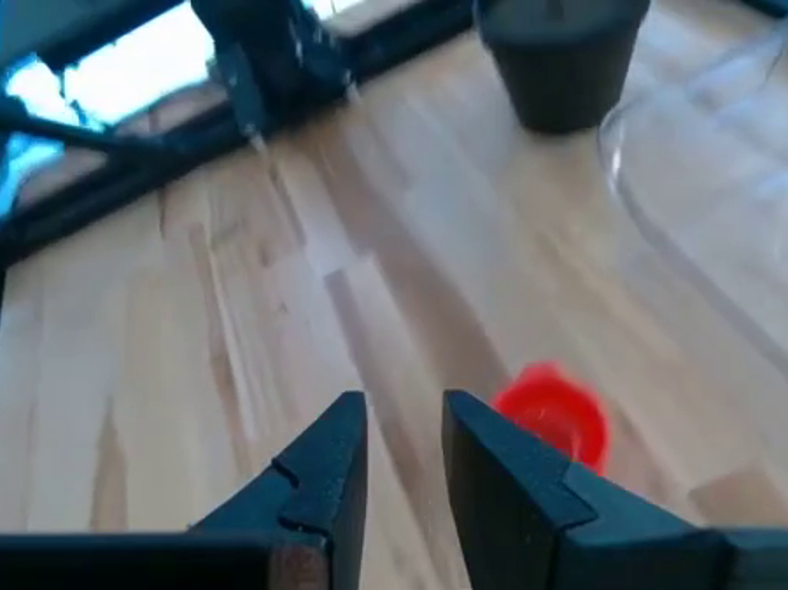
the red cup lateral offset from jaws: Right: 9.8 cm
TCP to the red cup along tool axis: 17.8 cm
